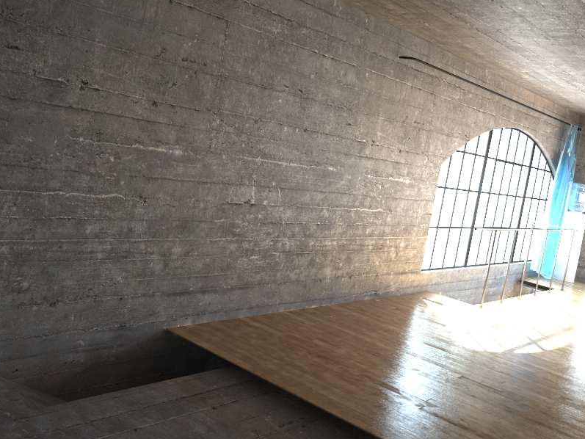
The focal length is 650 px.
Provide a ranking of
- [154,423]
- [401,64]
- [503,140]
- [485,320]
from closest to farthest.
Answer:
1. [154,423]
2. [401,64]
3. [485,320]
4. [503,140]

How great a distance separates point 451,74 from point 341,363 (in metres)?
3.34

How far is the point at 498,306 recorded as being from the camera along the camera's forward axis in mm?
7149

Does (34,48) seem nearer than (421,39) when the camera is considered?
Yes

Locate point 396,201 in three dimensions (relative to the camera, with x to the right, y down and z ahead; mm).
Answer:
(1005, -179, 6332)

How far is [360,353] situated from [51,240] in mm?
2244

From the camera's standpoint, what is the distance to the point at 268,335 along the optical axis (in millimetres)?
4599

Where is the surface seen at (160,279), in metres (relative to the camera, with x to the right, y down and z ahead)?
(-0.85, 0.38, 4.18)

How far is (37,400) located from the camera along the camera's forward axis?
10.9 ft

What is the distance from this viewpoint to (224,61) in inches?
165

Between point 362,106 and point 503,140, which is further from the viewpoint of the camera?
point 503,140

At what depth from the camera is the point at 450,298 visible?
279 inches

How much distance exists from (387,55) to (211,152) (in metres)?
2.19

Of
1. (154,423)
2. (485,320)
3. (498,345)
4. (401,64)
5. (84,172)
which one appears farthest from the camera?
(485,320)

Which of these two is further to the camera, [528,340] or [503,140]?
[503,140]

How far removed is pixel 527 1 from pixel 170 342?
10.6ft

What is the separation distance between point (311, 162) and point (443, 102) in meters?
2.18

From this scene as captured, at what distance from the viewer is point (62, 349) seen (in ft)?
12.2

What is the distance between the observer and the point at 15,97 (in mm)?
3150

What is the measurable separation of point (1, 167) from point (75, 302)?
941 mm

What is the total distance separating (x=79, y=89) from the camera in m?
3.42

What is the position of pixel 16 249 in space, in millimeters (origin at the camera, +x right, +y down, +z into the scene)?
(-1448, 161, 3353)

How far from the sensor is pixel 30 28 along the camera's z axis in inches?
123
